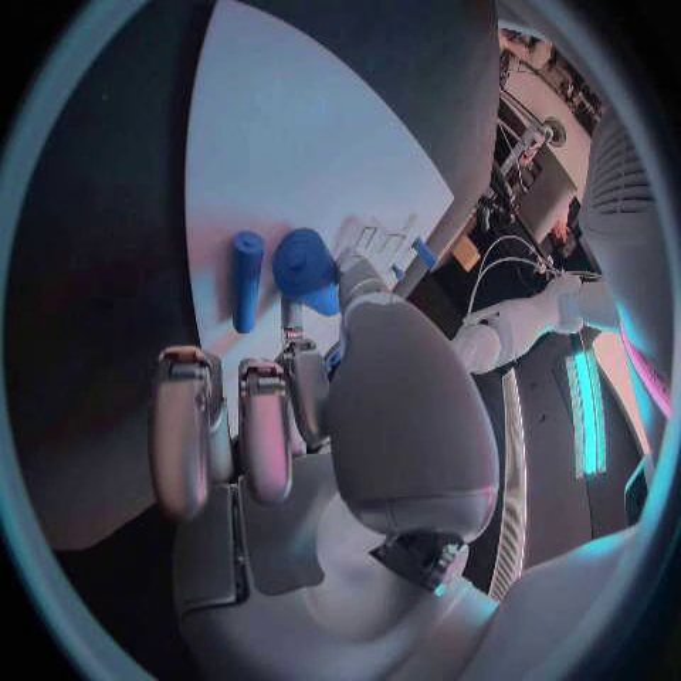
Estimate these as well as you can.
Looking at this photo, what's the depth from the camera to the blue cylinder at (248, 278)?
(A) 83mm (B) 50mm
(A)
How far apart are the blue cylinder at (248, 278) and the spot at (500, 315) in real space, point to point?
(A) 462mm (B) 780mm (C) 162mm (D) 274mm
(A)
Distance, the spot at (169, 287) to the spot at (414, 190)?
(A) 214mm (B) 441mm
(A)
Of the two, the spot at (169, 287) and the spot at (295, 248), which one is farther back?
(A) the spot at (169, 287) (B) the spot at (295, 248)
(B)
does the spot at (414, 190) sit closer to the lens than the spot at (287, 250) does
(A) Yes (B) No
(B)
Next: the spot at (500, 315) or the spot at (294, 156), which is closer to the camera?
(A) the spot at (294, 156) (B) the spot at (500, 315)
(A)
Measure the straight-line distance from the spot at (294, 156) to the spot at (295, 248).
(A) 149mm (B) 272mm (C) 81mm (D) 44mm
(D)
